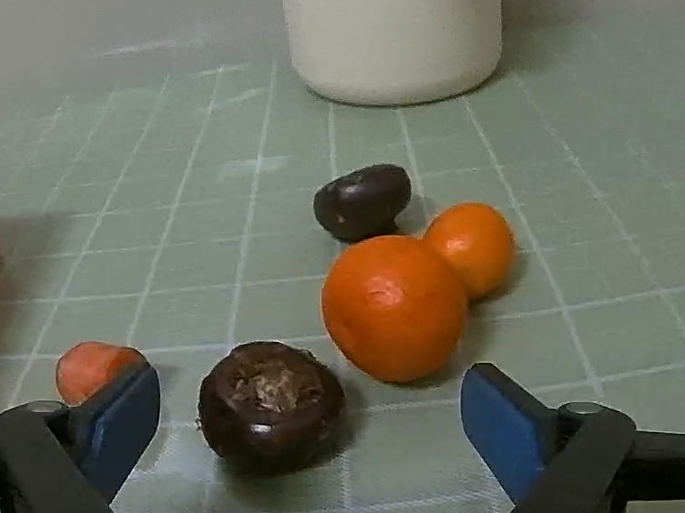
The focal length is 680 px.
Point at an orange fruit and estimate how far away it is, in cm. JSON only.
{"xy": [394, 304], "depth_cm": 17.3}
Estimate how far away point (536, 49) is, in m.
0.42
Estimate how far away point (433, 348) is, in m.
0.18
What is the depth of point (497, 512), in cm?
14.8
